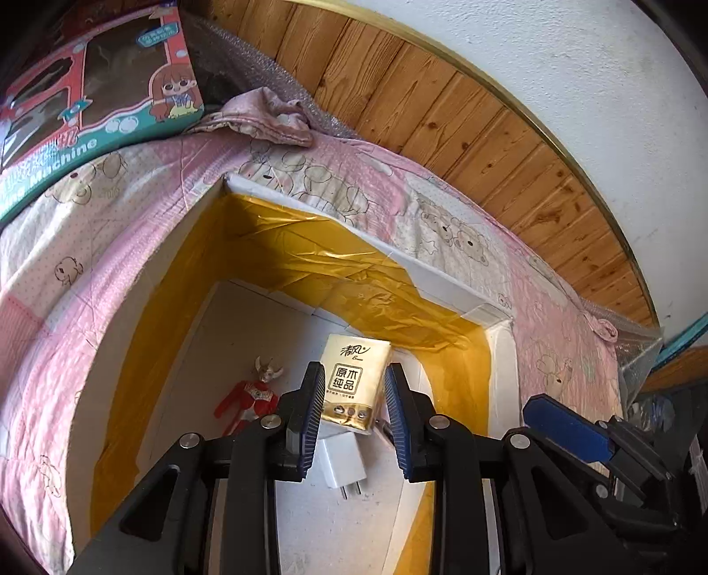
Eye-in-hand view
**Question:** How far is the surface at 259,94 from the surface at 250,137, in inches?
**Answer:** About 2.9in apart.

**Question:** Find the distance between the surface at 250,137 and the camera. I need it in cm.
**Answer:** That's 31.2cm.

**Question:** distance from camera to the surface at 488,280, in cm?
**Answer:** 40.4cm from the camera.

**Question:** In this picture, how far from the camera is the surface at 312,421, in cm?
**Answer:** Approximately 8.6cm.

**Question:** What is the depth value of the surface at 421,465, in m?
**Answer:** Its depth is about 0.066m.

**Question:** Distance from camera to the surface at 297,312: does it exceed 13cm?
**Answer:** yes

